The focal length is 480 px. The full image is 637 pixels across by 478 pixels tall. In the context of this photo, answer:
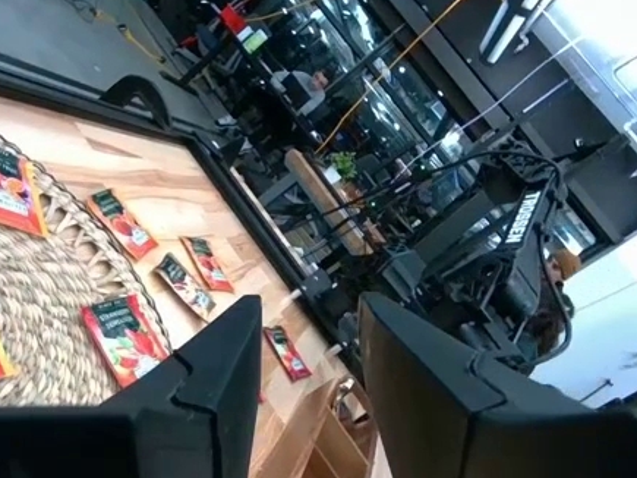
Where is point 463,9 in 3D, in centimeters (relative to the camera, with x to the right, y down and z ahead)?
(107.9, -172.3, 365.1)

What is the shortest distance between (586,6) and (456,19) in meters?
0.837

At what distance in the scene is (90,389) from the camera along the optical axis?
27.9cm

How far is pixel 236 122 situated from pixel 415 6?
5.291 ft

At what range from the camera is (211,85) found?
12.375 ft

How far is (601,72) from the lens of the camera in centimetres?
360.1

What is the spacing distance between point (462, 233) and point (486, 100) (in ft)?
10.588

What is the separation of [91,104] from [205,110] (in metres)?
3.377

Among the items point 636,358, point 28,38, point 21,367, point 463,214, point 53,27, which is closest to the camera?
point 21,367

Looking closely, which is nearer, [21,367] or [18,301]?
[21,367]

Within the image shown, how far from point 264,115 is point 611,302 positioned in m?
2.806

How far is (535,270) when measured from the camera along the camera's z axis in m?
0.598

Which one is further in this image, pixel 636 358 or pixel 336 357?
pixel 636 358

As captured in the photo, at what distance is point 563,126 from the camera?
361.6 cm

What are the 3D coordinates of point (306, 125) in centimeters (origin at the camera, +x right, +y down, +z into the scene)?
(-9.3, -83.1, 347.8)

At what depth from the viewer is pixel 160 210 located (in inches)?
21.32

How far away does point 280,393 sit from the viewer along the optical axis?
20.06 inches

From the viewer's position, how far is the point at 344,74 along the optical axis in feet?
11.848

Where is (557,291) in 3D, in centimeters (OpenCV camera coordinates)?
(28.8, 6.3, 60.7)

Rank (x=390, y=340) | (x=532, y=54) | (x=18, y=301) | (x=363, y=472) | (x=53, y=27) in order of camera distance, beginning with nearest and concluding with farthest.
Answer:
(x=390, y=340), (x=18, y=301), (x=363, y=472), (x=53, y=27), (x=532, y=54)

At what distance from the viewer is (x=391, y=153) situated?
354.1cm

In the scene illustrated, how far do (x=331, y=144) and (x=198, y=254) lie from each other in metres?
3.140

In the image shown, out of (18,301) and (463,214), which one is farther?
(463,214)
